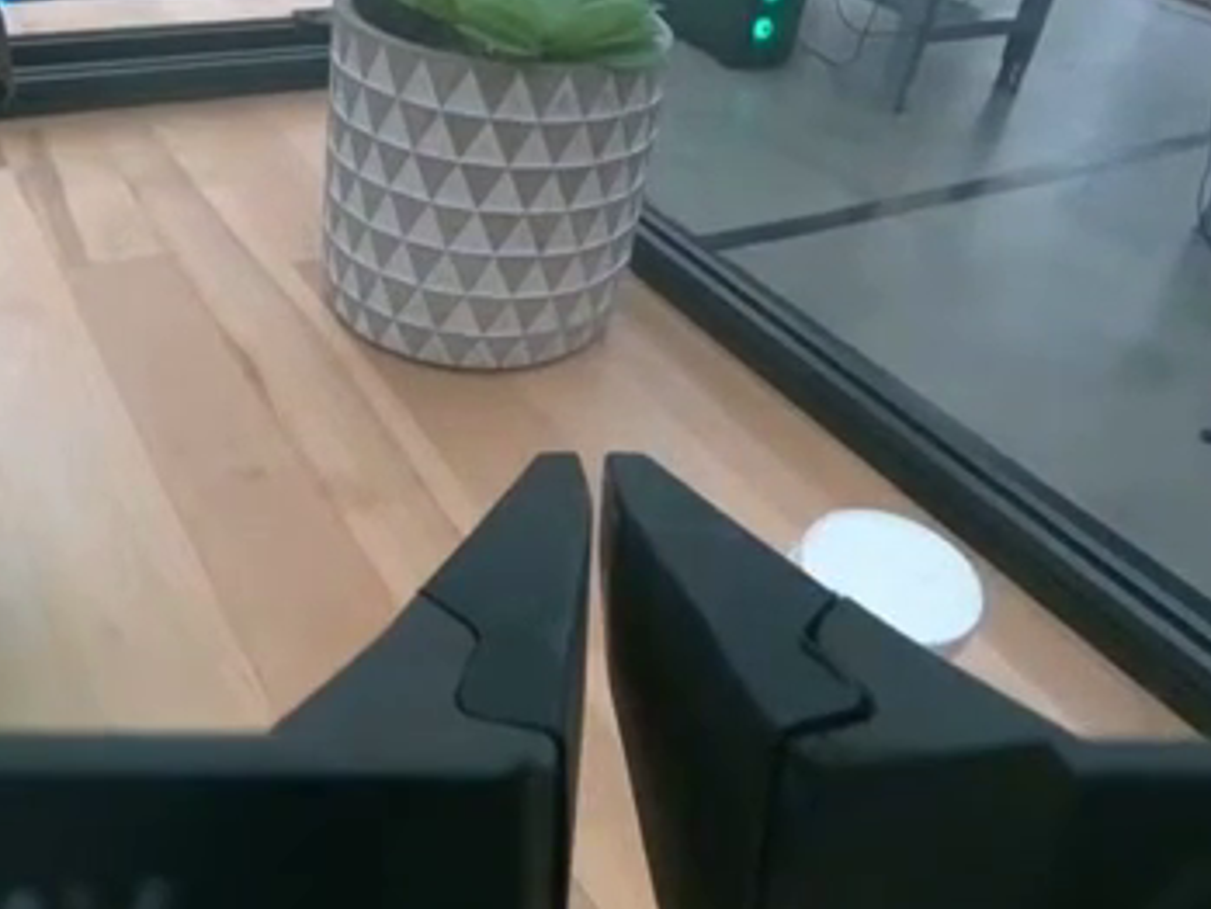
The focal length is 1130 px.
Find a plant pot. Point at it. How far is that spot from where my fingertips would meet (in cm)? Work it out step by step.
Where the fingertips would meet: at (598, 522), depth ≈ 10.9 cm
Plant pot: at (480, 147), depth ≈ 39.8 cm
Ahead = object depth − fingertip depth = 39.8 − 10.9 = 28.9 cm
Right of the fingertips ≈ -1.3 cm
Down from the fingertips ≈ -8.3 cm
Distance = √(ahead² + right² + down²) = √(28.9² + (-1.3)² + (-8.3)²) = 30.1 cm
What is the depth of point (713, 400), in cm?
45.1
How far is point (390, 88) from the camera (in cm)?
40.0
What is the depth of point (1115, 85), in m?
3.896
